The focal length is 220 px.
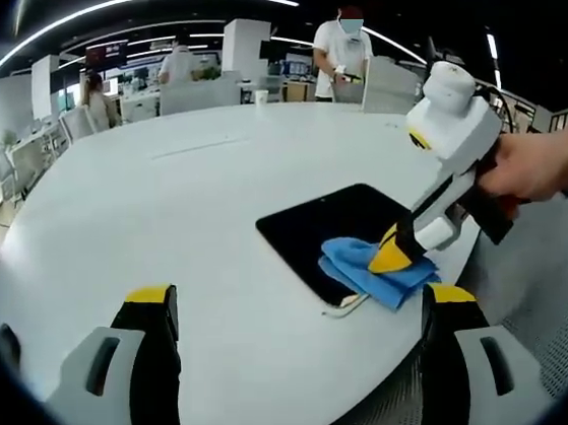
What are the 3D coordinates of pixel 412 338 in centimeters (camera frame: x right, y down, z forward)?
(12.3, 12.7, 15.8)

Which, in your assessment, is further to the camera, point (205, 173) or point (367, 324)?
point (205, 173)

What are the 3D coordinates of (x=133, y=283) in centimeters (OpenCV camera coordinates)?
(-17.6, 8.5, 19.7)

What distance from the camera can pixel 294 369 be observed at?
0.145 m

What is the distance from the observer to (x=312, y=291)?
0.693 feet

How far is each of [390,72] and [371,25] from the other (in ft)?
14.347

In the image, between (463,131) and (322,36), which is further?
(322,36)

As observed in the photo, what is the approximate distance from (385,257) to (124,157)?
700 mm

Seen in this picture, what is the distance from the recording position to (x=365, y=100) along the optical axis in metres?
1.122

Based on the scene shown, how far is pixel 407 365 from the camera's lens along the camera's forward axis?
0.440 feet

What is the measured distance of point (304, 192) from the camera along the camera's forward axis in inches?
14.82

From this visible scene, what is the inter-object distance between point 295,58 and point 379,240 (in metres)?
6.046

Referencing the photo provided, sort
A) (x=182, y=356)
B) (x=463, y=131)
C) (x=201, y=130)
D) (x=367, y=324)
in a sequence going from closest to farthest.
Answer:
(x=463, y=131) < (x=182, y=356) < (x=367, y=324) < (x=201, y=130)

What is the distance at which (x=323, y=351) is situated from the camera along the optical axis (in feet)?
0.519

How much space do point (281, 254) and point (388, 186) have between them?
293 mm

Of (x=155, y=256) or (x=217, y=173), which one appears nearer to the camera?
(x=155, y=256)

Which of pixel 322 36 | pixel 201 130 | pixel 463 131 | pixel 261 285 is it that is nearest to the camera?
pixel 463 131

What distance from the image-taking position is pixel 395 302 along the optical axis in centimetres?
18.1

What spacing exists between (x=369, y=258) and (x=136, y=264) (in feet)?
0.906

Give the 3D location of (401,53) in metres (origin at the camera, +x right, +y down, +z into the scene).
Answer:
(3.038, -4.166, 3.847)

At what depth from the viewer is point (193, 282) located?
21.2cm

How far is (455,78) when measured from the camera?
0.294 feet

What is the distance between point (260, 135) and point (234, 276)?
0.550m
